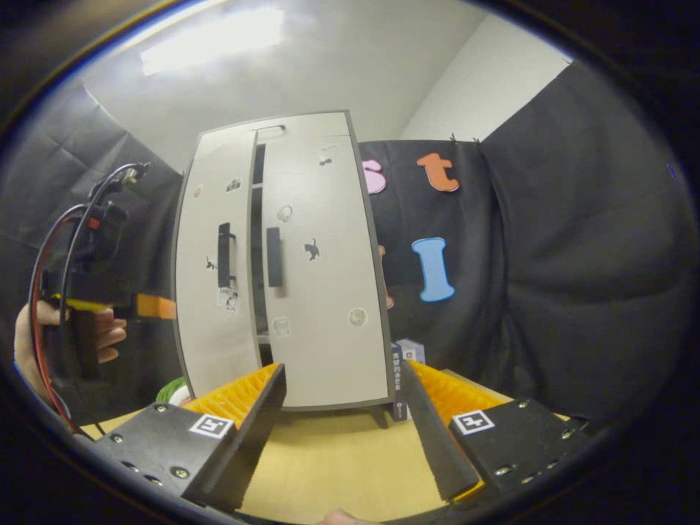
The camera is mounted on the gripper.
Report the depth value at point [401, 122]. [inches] Point [401, 122] sits 84 in from the camera.
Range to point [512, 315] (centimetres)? The distance between the lens and point [512, 315] is 93 cm.
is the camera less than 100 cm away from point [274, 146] yes
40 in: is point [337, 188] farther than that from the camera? no
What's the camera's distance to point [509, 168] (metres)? From where the picture was taken, point [509, 168] is about 0.92 m away.
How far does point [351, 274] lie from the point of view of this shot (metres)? The range from the camera to point [351, 274] is 0.51 m.
